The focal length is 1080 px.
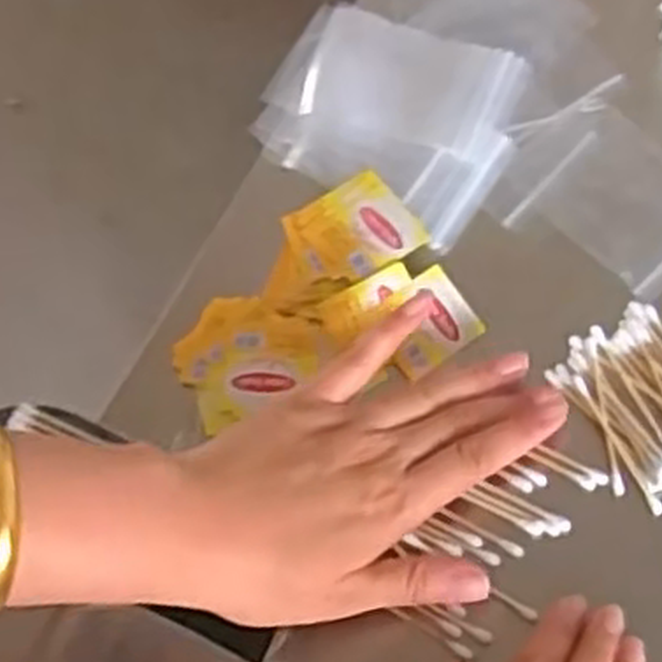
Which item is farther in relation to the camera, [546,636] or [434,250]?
[434,250]

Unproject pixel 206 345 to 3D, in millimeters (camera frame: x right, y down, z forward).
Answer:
(-56, 8, 523)

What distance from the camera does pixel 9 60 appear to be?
118.3 centimetres

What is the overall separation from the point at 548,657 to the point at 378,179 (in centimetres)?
24.0

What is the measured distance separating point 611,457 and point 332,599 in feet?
0.463

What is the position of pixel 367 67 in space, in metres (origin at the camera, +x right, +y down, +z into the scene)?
(0.020, -0.131, 0.559)

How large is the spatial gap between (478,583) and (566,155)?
0.220 metres

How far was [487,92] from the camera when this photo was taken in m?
0.541

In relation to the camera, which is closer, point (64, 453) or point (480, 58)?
point (64, 453)

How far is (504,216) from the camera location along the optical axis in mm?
520

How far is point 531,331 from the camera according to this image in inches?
19.27

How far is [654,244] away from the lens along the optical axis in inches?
19.48

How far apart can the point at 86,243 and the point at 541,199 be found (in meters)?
0.669

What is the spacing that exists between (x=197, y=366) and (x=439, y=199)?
0.455ft

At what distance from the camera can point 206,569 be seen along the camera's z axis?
0.397 metres

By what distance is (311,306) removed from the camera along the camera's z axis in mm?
516

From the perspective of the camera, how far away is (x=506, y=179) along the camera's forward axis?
0.527m

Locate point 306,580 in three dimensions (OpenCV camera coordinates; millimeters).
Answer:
(-9, 95, 412)

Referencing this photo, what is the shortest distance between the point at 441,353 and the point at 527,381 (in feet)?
0.140

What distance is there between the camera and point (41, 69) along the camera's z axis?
118.1 cm
